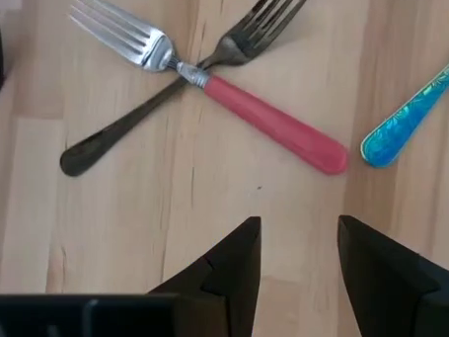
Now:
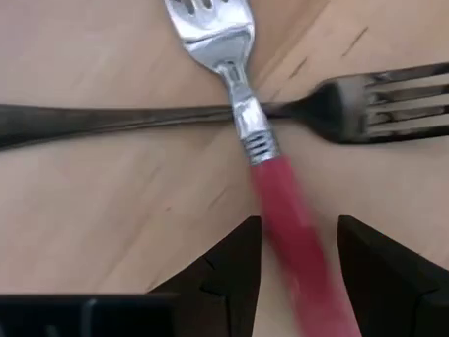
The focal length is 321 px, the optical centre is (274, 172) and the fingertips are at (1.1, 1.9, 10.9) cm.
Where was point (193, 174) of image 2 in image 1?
[183, 114]
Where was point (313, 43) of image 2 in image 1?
[203, 14]
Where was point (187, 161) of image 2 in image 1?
[178, 110]
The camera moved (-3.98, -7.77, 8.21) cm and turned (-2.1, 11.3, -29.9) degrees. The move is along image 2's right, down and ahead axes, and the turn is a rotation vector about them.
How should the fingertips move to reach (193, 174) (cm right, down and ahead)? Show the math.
Match in image 1: (183, 114)
Lens distortion: small
Corrected for the turn = (183, 114) rotated by (2.1, -11.3, 29.9) degrees = (160, 40)
Shift in y = 40 - 174 = -134 px
Pixels from centre = 40 - 172 = -132 px
Depth = (focal length · move down - pixels from centre · move ahead) / shift = (321 · (-7.77) - (-132) · 8.21) / (-134) = (-2494.17 - (-1083.72)) / (-134) = -1410.45 / (-134) = 10.5 cm
Right of the camera = (x - centre x) · depth / focal length = (193 - 274) · 10.5 / 321 = -2.6 cm
Down from the camera = (y - centre y) · depth / focal length = (174 - 172) · 10.5 / 321 = 0.1 cm
From the fingertips = (right, down, depth) - fingertips = (-2.6, 0.1, 10.5) - (1.1, 1.9, 10.9) = (-3.7, -1.8, -0.4) cm
Is that point where the fingertips would close? no
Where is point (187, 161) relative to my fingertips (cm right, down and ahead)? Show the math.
Match in image 1: (178, 110)
Lens distortion: small
Corrected for the turn = (178, 110) rotated by (2.1, -11.3, 29.9) degrees = (158, 33)
Shift in y = 33 - 161 = -128 px
Pixels from centre = 33 - 172 = -139 px
Depth = (focal length · move down - pixels from centre · move ahead) / shift = (321 · (-7.77) - (-139) · 8.21) / (-128) = (-2494.17 - (-1141.19)) / (-128) = -1352.98 / (-128) = 10.6 cm
Right of the camera = (x - centre x) · depth / focal length = (187 - 274) · 10.6 / 321 = -2.9 cm
Down from the camera = (y - centre y) · depth / focal length = (161 - 172) · 10.6 / 321 = -0.4 cm
From the fingertips = (right, down, depth) - fingertips = (-2.9, -0.4, 10.6) - (1.1, 1.9, 10.9) = (-4.0, -2.3, -0.3) cm
Is that point where the fingertips would close? no
